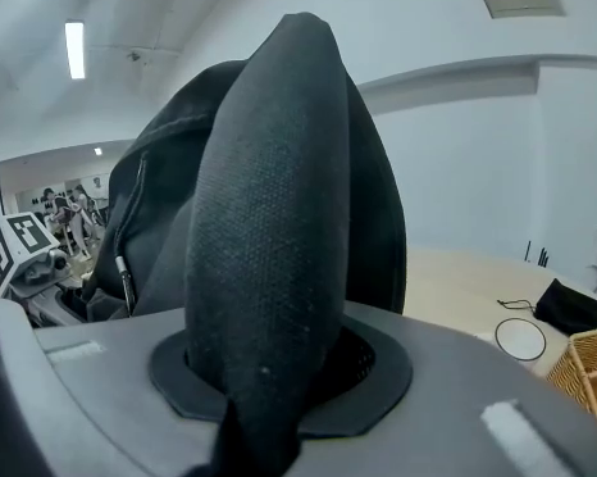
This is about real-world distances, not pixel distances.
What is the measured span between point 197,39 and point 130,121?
231.9 centimetres

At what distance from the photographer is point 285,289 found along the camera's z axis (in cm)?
6.5

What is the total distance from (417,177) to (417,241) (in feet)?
1.286

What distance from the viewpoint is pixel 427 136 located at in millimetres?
851

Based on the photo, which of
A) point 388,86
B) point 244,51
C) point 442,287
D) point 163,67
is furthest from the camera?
point 163,67

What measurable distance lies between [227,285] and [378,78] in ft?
3.779

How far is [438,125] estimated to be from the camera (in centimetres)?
78.9

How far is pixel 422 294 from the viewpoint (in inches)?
16.49

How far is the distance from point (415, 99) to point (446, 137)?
10.65 inches

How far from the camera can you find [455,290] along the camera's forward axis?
39.5cm

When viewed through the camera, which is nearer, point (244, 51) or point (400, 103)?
point (400, 103)

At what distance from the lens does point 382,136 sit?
0.998 meters

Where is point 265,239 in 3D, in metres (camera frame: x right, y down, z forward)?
(-0.011, 0.000, 0.064)

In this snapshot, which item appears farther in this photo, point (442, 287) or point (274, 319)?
point (442, 287)

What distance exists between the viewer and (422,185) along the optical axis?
0.974 m

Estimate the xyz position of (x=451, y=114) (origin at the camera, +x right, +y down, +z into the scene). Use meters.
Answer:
(0.816, -0.598, 0.727)

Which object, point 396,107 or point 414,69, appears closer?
point 414,69

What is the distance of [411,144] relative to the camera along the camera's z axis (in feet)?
3.015

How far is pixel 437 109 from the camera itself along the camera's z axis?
75.8 cm

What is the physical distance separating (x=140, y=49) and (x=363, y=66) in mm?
2901

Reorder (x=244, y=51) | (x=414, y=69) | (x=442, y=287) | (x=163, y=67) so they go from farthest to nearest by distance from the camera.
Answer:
(x=163, y=67)
(x=244, y=51)
(x=414, y=69)
(x=442, y=287)

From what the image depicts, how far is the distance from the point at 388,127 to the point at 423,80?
0.335 metres

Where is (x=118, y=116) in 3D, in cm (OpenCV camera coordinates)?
(-342.2, -214.0, 230.7)
